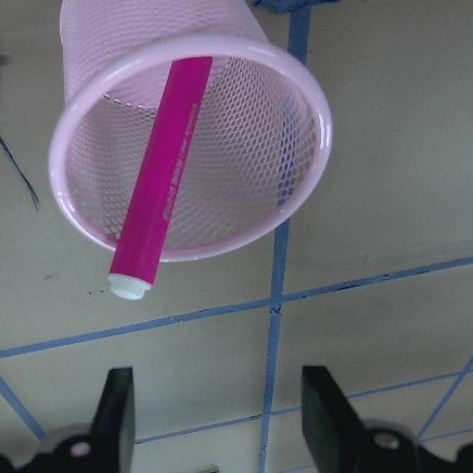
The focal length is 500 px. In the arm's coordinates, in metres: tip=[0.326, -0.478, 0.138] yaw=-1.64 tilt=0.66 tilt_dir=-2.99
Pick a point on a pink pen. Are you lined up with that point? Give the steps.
Pink pen: at (145, 228)
Spot straight below the gripper: (150, 131)
Gap right in the picture ≈ -0.015 m
Gap up in the picture ≈ 0.036 m, after correcting for the viewing angle (in raw pixels, the point is below the landing spot)
Picture right, in the arm's axes = (cos(yaw), sin(yaw)) = (cos(-1.64), sin(-1.64)) = (-0.069, -0.998)
Picture up, in the arm's axes = (-sin(yaw), cos(yaw)) = (0.998, -0.069)
Move = gap right × picture right + gap up × picture up = -0.015 × (-0.069, -0.998) + 0.036 × (0.998, -0.069) = (0.037, 0.012) m
Goal = tip + move = (0.326, -0.478) + (0.037, 0.012) = (0.363, -0.466) m
Length of the move = √(0.037² + 0.012²) = 0.039 m
Lined up (within 0.02 m)? 0.039 ≥ 0.02, so no
